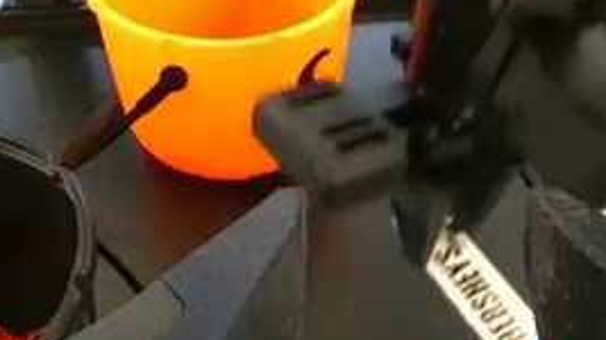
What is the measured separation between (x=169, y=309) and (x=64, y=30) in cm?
61.5

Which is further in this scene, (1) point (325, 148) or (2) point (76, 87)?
(2) point (76, 87)

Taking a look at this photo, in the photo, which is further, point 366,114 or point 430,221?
point 430,221

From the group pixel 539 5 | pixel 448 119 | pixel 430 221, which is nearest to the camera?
pixel 539 5

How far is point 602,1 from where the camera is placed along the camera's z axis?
0.785 ft

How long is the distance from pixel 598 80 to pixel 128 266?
31.1cm

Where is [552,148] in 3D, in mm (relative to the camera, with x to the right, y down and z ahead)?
(87, -8, 254)

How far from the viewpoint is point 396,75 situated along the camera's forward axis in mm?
601

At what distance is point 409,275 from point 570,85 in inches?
9.16

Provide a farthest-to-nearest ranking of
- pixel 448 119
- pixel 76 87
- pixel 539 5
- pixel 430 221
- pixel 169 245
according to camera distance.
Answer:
pixel 76 87
pixel 169 245
pixel 430 221
pixel 448 119
pixel 539 5

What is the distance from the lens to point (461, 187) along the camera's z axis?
29.5cm

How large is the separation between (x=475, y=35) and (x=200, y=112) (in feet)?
0.732

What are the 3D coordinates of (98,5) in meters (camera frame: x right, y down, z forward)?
(-0.119, -0.096, 0.424)

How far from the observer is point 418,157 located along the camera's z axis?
25.7 centimetres

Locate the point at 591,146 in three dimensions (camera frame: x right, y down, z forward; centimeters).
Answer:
(9.6, -0.8, 24.1)

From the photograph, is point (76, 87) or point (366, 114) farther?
point (76, 87)

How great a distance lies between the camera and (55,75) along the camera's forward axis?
593 mm

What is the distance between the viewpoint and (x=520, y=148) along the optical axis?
265 mm

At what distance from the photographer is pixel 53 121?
551mm

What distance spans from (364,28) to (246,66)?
0.866 ft

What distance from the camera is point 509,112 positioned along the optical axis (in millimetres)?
260

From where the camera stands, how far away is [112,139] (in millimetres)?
487
